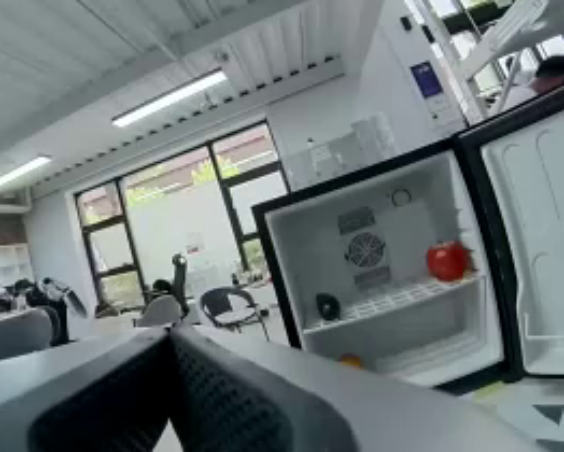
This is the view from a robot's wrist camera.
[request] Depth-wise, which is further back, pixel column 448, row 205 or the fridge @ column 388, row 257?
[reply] fridge @ column 388, row 257
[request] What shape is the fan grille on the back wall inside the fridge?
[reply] The fan grille is round.
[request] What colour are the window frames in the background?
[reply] The window frames are black.
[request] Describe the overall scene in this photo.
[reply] The tilted view shows a bright indoor room with a small open fridge holding a few fruit-like items. Dark textured gripper fingers are in the foreground, and chairs and large windows are in the background. Long lights hang under a white ridged ceiling, and part of a person's head is visible at the right edge.
